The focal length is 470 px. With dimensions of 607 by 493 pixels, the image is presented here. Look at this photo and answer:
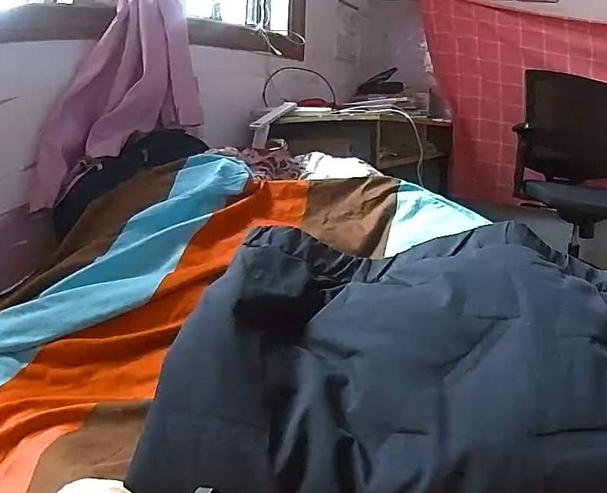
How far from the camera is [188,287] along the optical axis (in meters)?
0.570

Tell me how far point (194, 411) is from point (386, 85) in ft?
5.893

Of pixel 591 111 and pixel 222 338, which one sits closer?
pixel 222 338

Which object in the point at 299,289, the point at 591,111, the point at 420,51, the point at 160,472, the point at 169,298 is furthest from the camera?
the point at 420,51

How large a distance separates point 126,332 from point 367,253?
39.9cm

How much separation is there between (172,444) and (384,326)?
0.496 feet

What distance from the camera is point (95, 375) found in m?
0.433

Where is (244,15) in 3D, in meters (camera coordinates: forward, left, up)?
(1.401, 0.232, 0.766)

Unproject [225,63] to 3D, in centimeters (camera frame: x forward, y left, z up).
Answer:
(121.1, 23.3, 51.0)

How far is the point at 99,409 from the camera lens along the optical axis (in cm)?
34.5

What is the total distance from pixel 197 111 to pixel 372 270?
77.2cm

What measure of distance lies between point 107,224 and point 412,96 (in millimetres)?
1568

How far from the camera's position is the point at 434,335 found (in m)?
0.278

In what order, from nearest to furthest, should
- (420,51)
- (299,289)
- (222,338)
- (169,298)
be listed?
(222,338)
(299,289)
(169,298)
(420,51)

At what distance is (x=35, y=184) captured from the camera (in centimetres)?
72.9

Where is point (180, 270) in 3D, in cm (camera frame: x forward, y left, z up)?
(59.0, 16.0, -2.5)

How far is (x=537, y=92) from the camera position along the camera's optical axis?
167.4cm

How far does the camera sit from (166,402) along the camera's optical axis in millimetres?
257

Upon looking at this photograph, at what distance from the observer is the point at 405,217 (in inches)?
30.69

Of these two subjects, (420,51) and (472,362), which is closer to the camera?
(472,362)

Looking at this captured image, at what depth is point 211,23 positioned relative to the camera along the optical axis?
1.139 meters

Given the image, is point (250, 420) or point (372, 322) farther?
point (372, 322)

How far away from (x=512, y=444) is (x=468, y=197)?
1.960 metres
